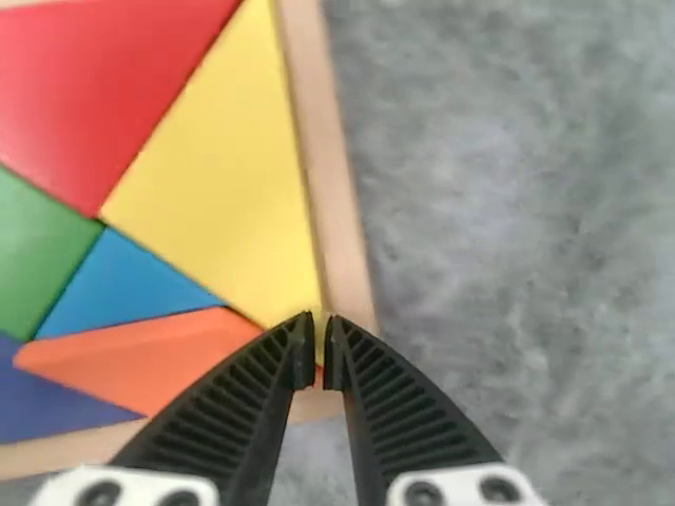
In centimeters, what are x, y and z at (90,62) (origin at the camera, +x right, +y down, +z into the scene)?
(-5.8, -4.3, 10.8)

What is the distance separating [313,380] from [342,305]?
2.1 cm

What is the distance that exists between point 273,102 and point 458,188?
0.05 m

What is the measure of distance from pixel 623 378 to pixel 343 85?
0.12m

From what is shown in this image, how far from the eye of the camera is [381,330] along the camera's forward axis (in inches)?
5.24

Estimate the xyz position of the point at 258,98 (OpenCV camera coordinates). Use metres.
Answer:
(-0.021, -0.036, 0.112)

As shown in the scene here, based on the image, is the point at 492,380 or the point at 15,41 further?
the point at 492,380

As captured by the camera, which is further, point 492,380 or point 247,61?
point 492,380

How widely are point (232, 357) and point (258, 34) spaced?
73 mm

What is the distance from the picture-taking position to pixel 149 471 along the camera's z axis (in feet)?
0.24

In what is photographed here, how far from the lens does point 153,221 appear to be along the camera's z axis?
0.11 meters

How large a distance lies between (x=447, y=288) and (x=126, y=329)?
84 mm

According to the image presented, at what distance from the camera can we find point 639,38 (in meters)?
0.13

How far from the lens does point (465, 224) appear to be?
131 mm

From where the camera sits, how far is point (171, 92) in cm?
11.0

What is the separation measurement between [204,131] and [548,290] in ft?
0.34

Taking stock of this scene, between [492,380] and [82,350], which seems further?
[492,380]

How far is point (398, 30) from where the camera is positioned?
12.3 centimetres

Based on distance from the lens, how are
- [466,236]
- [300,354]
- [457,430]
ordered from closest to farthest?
1. [457,430]
2. [300,354]
3. [466,236]

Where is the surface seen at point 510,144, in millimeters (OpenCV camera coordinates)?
(44, -29, 129)

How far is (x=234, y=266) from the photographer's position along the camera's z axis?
11.7 cm

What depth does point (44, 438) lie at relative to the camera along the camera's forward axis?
0.397 ft

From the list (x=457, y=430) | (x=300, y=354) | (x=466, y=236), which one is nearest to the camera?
(x=457, y=430)
